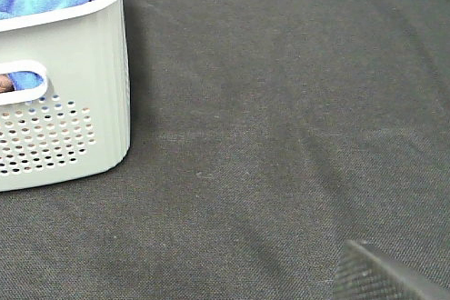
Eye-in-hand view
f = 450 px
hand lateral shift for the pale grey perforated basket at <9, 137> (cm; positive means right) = -12.2
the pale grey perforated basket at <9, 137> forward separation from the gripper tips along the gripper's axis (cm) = 25.5
